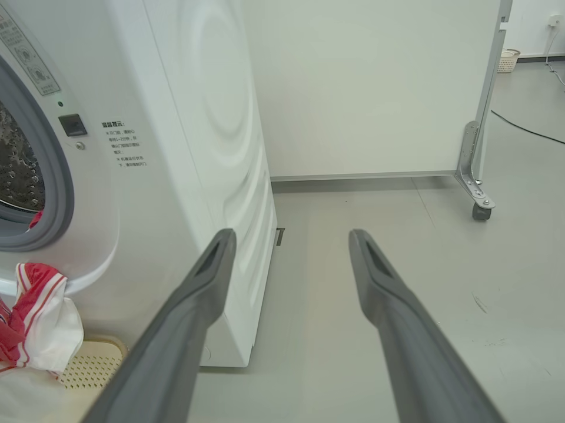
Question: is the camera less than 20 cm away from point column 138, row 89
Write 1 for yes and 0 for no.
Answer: 0

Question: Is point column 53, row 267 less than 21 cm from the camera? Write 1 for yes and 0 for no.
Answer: 0

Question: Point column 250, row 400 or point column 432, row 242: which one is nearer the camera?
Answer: Point column 250, row 400, I think.

